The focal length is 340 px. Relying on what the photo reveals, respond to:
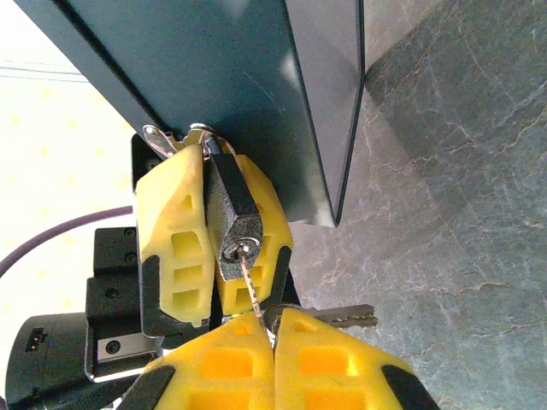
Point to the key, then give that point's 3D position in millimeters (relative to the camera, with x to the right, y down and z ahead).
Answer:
[247, 277], at (-9, 23, 104)

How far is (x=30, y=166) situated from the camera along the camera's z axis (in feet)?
2.533

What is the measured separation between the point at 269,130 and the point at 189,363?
0.075m

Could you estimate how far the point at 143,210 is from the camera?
0.115 metres

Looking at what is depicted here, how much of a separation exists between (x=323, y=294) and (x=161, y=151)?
0.750 ft

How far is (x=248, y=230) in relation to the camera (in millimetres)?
100

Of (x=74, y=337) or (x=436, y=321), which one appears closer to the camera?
(x=436, y=321)

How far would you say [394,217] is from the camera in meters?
0.207

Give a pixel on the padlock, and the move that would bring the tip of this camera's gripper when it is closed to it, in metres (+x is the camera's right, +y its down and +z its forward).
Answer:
(232,219), offset (-0.013, -0.030, 0.002)

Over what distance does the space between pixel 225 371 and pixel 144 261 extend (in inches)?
2.06

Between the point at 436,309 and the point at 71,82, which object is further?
the point at 71,82

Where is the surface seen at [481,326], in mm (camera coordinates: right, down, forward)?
(90, 55, 146)

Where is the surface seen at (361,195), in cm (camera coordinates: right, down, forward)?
(6.2, -0.5, 24.4)

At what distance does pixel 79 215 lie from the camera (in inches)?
30.96

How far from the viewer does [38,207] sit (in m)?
0.767

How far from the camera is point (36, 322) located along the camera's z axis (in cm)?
20.2

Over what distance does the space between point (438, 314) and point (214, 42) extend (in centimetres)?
16.4

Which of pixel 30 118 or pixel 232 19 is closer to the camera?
pixel 232 19

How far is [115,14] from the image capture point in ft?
0.285
